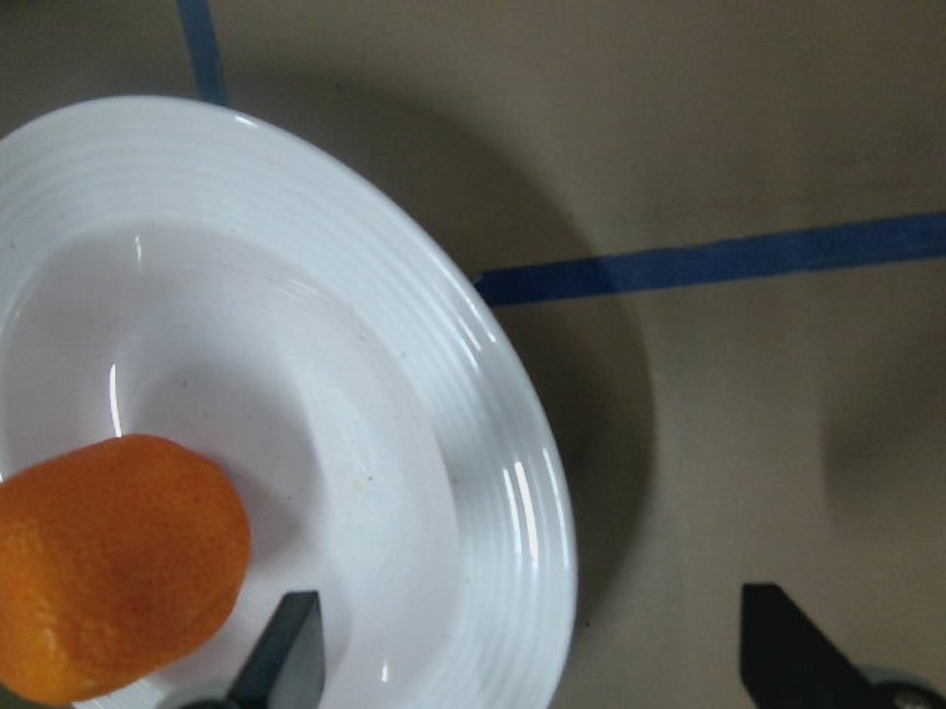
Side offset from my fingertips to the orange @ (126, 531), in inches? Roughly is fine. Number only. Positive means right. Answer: -4
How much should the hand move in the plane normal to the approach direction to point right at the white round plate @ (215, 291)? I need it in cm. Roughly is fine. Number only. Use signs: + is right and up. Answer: -9, 7
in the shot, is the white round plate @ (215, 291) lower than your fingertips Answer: no
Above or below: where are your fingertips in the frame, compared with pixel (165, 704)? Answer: above
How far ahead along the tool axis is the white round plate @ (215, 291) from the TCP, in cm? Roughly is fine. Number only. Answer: 4
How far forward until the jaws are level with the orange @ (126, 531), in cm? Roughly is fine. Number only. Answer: 2
